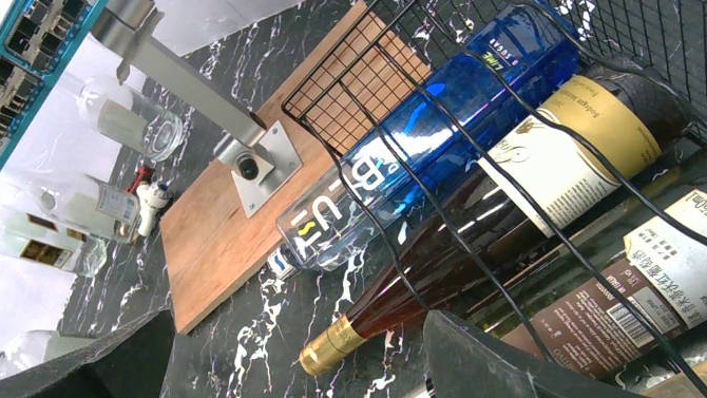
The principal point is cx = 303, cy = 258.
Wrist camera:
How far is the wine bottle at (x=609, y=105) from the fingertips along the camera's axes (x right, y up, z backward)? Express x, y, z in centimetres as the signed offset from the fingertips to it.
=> 18.3, 11.0, -11.9
